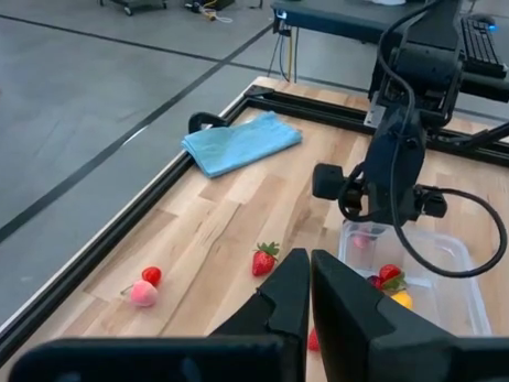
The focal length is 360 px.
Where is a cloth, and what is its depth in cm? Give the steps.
Pixel: (224, 148)
Endpoints: (194, 158), (289, 126)
Size in the image = √((289 − 194)² + (158 − 126)²) = 100 px
True size ≈ 19.3 cm
Depth = focal length × true size / size in the image = 360 × 19.3 / 100 = 69.5 cm
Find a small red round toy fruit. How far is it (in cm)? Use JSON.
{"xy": [150, 273], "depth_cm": 42.3}
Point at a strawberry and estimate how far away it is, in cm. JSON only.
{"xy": [263, 259], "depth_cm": 45.4}
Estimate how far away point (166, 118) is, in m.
2.304
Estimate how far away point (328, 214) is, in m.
0.547
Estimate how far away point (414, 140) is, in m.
0.332
